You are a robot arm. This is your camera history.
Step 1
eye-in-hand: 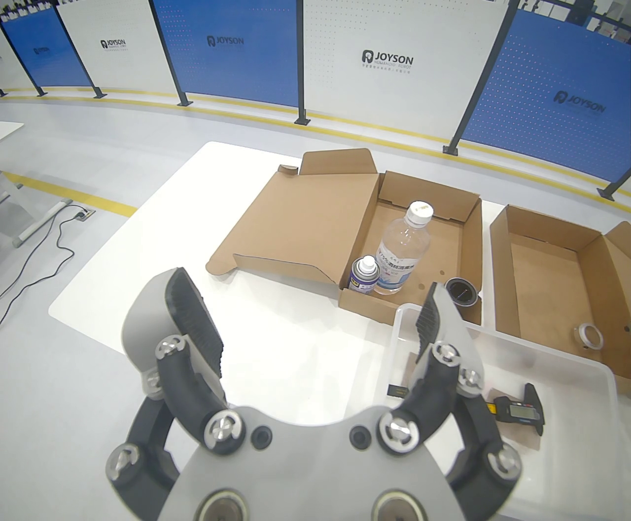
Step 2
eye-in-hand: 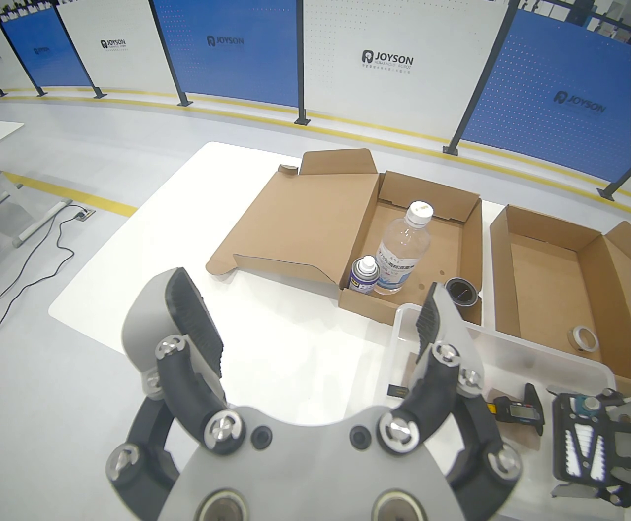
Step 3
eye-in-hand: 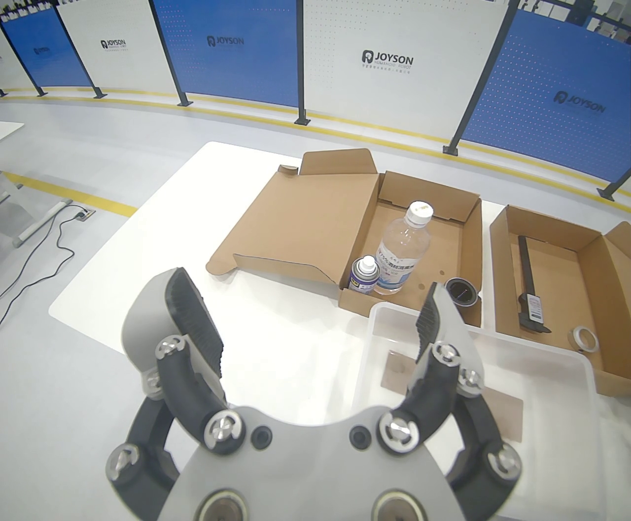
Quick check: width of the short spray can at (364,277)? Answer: 4.0 cm
